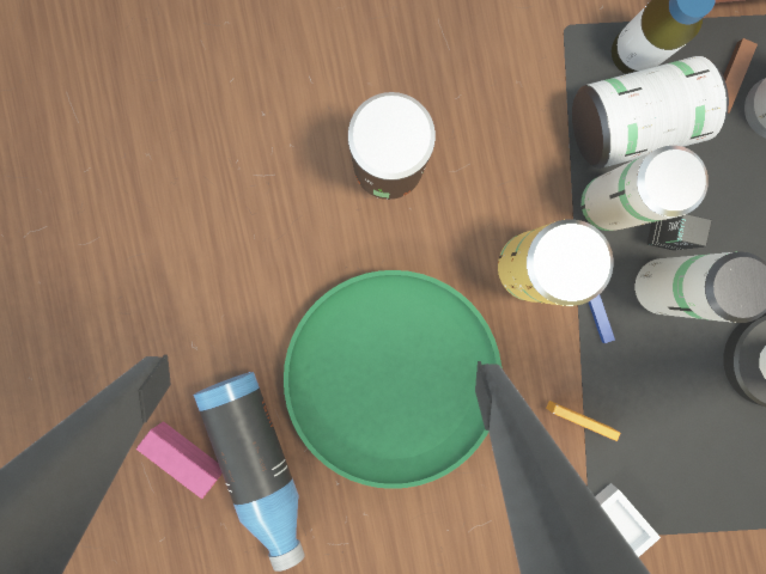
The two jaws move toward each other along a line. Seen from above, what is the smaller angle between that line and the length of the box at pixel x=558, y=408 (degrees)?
22 degrees

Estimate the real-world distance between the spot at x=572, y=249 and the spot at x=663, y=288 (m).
0.116 metres

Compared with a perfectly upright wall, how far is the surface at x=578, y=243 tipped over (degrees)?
90 degrees

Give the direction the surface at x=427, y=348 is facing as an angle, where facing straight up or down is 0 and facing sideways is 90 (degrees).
0 degrees

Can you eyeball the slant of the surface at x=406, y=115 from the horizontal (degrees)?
0 degrees

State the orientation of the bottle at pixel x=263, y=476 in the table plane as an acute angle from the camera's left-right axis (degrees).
70 degrees

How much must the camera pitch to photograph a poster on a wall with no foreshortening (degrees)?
89 degrees

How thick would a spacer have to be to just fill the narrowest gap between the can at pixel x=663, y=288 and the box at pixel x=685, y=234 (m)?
0.009 metres

